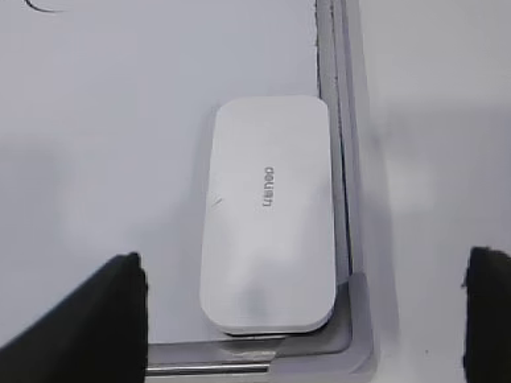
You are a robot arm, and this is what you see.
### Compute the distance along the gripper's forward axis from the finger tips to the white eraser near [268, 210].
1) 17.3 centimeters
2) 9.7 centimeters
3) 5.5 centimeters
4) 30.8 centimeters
1

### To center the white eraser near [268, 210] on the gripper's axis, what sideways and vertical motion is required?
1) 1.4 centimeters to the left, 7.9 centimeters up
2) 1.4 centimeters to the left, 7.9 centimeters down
2

